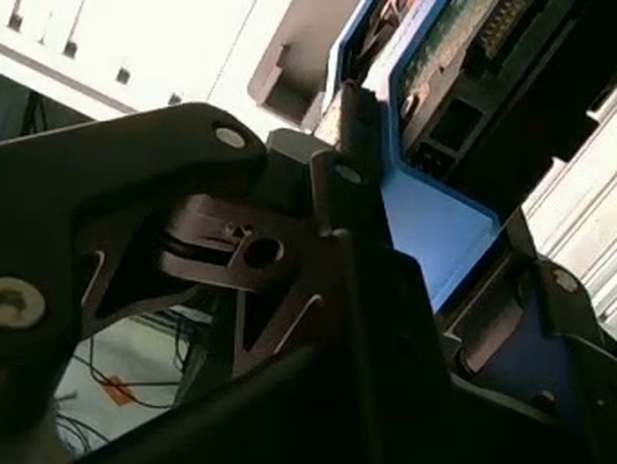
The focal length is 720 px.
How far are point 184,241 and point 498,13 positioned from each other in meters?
0.065

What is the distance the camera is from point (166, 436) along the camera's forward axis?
6.9 centimetres

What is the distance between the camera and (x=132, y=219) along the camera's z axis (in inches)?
3.72

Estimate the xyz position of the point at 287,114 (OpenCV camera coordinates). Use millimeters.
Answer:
(-13, -79, 480)

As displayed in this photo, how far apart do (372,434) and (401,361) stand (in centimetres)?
1.2

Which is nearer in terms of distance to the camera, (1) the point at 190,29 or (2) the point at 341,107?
(2) the point at 341,107

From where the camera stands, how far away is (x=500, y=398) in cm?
9.1

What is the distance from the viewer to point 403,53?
0.511ft

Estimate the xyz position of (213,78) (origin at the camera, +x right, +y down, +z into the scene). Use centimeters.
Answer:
(-6.7, -11.1, 51.9)

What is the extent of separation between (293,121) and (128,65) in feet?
0.438

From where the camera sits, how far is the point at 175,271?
0.107m

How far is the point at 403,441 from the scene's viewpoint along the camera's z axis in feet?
0.234

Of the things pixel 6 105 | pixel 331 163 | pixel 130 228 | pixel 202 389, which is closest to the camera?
pixel 130 228

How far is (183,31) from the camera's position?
1.646ft

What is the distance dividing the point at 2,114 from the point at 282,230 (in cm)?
151.8

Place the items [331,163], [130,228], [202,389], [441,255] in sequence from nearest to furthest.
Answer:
[130,228], [331,163], [441,255], [202,389]

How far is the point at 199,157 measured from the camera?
102 mm

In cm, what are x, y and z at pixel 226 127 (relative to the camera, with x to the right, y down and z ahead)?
(-1.3, -1.6, 11.2)

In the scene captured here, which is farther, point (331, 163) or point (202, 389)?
point (202, 389)

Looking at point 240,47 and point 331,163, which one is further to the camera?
point 240,47

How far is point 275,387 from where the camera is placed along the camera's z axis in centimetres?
7.9

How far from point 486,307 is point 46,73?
475 millimetres

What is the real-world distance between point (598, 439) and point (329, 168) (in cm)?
5.6
